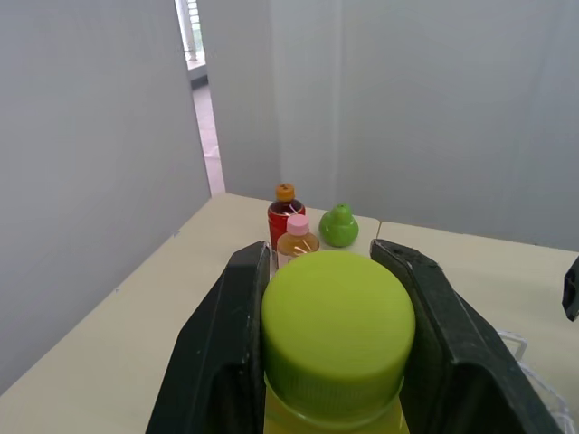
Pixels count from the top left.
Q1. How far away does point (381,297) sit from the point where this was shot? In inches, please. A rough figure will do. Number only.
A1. 3

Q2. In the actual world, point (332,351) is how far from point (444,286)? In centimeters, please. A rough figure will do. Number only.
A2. 3

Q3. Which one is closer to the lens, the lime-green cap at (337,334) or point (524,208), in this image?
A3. lime-green cap at (337,334)

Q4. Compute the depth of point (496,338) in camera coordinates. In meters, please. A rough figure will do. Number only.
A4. 0.06

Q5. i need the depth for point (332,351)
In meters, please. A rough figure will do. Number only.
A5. 0.06

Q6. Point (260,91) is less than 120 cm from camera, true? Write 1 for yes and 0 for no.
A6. 1

